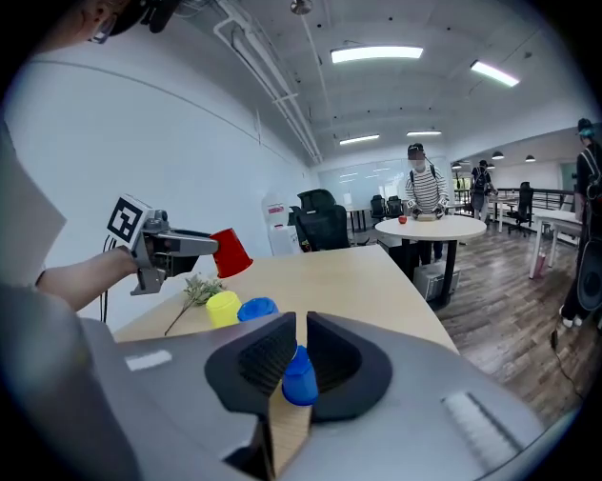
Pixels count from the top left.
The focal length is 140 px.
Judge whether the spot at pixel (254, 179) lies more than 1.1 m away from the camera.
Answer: yep
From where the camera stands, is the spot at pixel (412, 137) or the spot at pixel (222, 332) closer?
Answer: Should be the spot at pixel (222, 332).
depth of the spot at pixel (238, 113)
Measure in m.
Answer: Somewhere near 1.39 m.
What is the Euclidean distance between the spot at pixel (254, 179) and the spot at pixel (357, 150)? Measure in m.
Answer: Around 4.55 m, point to point.
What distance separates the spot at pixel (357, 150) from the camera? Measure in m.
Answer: Somewhere near 4.48 m.
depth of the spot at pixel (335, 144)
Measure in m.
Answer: Roughly 4.58 m from the viewpoint.
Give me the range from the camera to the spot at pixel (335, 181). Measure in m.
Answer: About 5.03 m from the camera.
